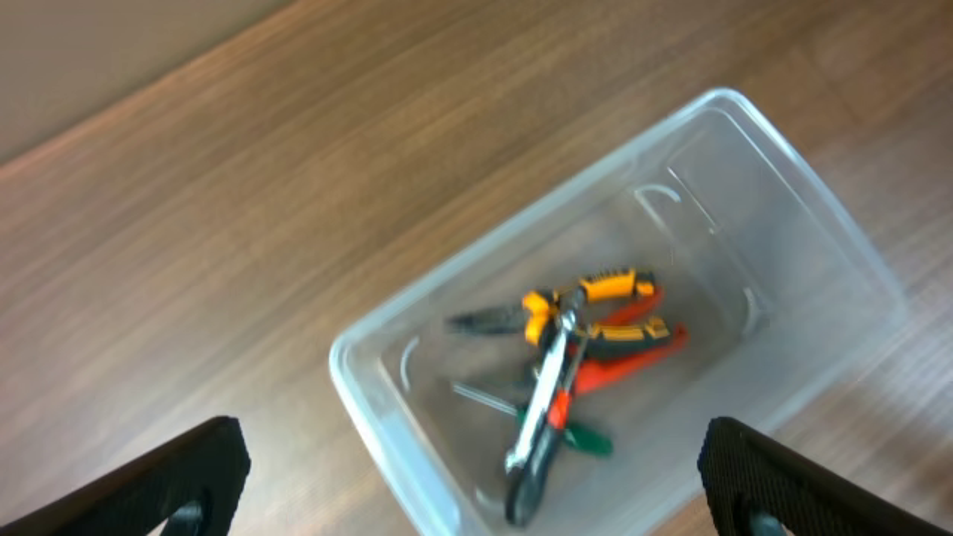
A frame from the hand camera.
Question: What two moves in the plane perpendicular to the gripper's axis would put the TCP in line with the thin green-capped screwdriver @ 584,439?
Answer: right: 7.7cm, down: 19.2cm

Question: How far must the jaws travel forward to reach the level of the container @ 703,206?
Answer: roughly 31.2cm

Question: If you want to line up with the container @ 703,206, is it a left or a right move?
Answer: right

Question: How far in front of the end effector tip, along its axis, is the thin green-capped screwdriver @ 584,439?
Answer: roughly 18.8cm

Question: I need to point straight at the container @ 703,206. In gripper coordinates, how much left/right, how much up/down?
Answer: right: 18.7cm, down: 5.6cm

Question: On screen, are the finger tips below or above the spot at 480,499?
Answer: above

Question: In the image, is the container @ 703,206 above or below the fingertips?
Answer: above

